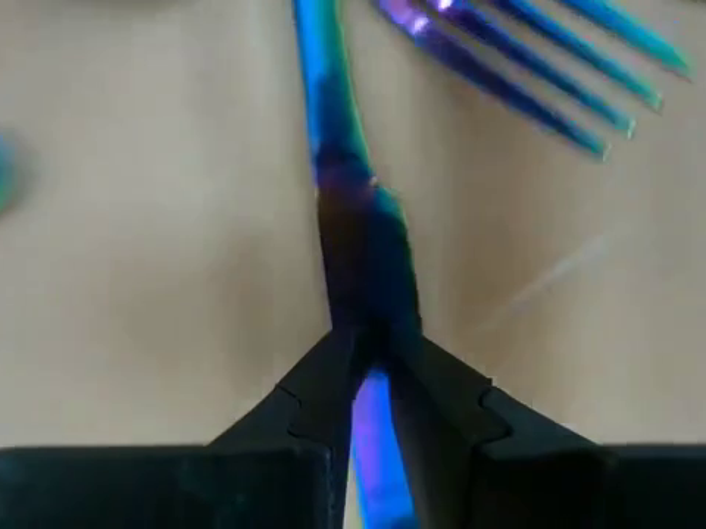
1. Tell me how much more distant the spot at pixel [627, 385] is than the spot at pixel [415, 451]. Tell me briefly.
Looks like 0.021 m.
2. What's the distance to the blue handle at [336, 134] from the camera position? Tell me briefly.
Estimated at 0.086 m.
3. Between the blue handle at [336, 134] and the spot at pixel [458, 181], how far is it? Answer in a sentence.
I get 0.024 m.
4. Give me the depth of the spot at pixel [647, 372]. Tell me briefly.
0.103 m.
